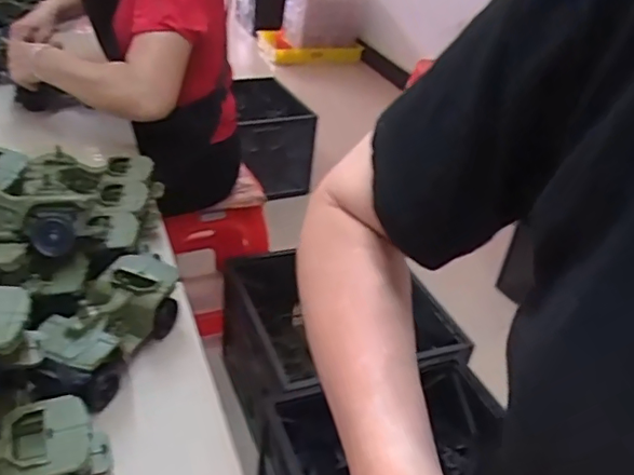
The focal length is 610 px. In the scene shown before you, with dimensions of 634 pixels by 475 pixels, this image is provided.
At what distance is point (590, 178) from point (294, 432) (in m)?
1.020

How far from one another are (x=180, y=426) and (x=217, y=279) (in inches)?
50.29

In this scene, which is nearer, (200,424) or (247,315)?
(200,424)

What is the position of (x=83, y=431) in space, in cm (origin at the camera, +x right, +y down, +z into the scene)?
(-19.0, 15.8, 48.7)

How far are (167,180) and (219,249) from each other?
0.669m

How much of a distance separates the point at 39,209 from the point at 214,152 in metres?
0.661

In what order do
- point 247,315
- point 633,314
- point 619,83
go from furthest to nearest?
point 247,315 → point 619,83 → point 633,314

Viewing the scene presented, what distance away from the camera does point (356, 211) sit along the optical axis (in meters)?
0.350

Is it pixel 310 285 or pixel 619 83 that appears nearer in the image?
pixel 619 83

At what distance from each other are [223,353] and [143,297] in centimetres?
94.0

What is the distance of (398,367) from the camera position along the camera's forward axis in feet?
0.964

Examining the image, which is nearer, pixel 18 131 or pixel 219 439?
pixel 219 439

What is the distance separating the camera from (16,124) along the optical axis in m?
1.112

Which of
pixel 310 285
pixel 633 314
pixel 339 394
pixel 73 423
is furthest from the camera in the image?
pixel 73 423

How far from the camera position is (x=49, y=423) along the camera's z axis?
1.600 feet

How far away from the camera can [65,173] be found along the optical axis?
822 mm

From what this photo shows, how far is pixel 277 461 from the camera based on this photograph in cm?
115.1

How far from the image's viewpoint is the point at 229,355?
1501mm

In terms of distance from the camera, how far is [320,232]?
363 millimetres

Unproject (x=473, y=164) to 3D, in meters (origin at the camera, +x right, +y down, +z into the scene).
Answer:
(0.069, -0.032, 0.270)

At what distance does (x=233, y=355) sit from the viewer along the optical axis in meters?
1.468

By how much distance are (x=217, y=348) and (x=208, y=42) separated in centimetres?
79.6

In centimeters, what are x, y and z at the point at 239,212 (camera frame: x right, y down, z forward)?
(-18.0, -5.9, 139.8)
